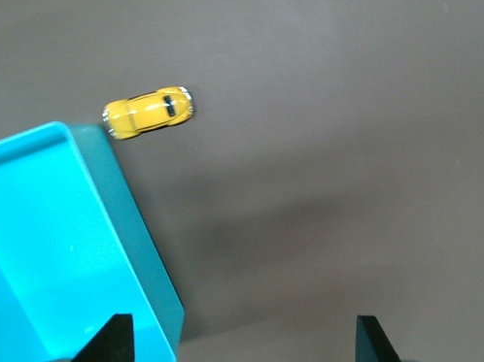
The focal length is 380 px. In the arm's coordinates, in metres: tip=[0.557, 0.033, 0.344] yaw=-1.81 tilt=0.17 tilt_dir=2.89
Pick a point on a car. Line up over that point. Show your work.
Car: at (150, 112)
Spot straight below the gripper: (262, 159)
Offset right in the image ≈ -0.138 m
Offset up in the image ≈ 0.067 m
Image right, in the arm's axes = (cos(yaw), sin(yaw)) = (cos(-1.81), sin(-1.81)) = (-0.237, -0.972)
Image up, in the arm's axes = (-sin(yaw), cos(yaw)) = (0.972, -0.237)
Move = offset right × image right + offset up × image up = -0.138 × (-0.237, -0.972) + 0.067 × (0.972, -0.237) = (0.098, 0.118) m
Goal = tip + move = (0.557, 0.033) + (0.098, 0.118) = (0.655, 0.151) m
Length of the move = √(0.098² + 0.118²) = 0.153 m
Lined up before the move (within 0.02 m)? 0.153 ≥ 0.02, so no
